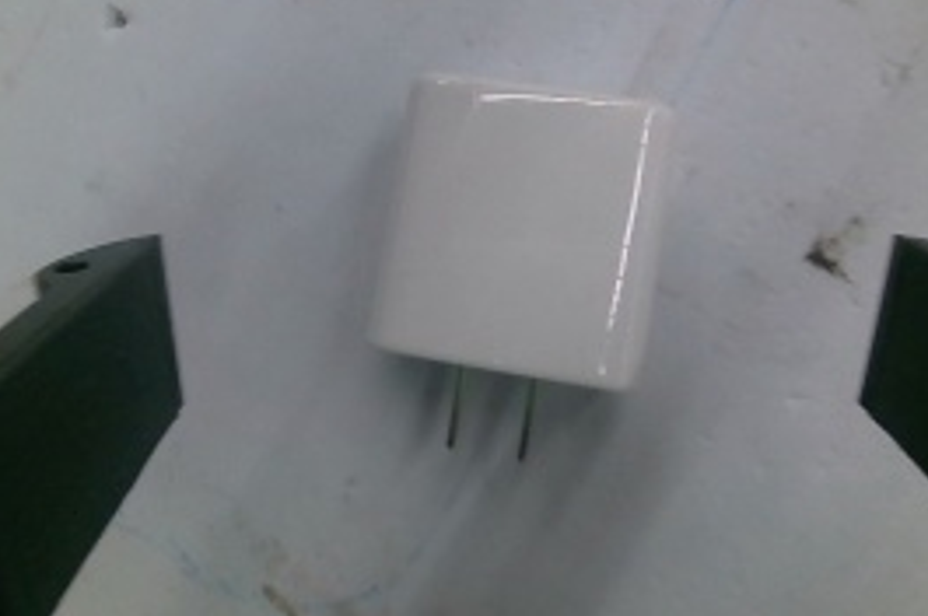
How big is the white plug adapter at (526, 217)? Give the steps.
Physical size ~ 4.6 cm
Edges: (501, 373), (547, 93)
Size in pixels = sqrt((547 - 501)**2 + (373 - 93)**2) = 284 px
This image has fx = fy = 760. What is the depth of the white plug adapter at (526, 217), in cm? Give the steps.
Distance = focal length * physical size / size in pixels = 760 * 4.6 / 284 = 12.3 cm
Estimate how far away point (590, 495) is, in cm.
14.2
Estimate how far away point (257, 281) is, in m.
0.152
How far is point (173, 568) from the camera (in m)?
0.148
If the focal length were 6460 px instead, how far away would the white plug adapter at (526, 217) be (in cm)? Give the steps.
Distance = focal length * physical size / size in pixels = 6460 * 4.6 / 284 = 104.6 cm
